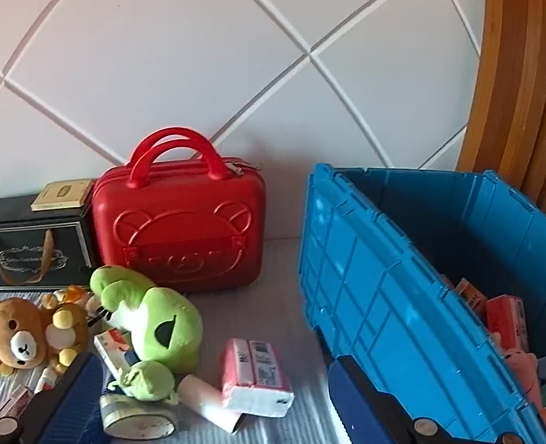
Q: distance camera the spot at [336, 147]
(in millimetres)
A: 753 millimetres
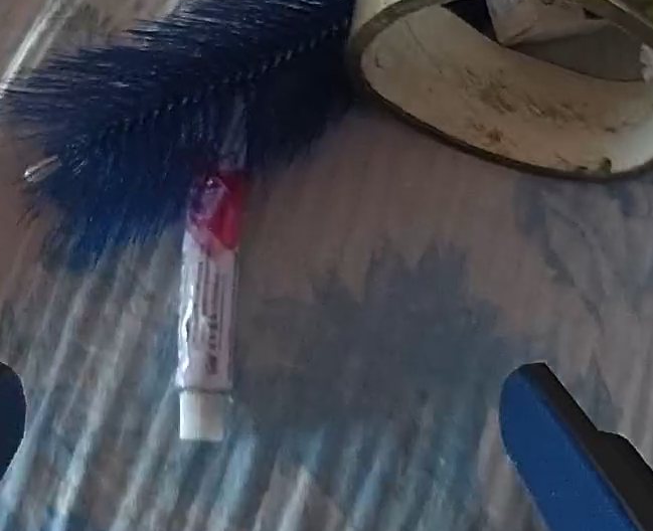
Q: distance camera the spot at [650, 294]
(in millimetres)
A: 176 millimetres
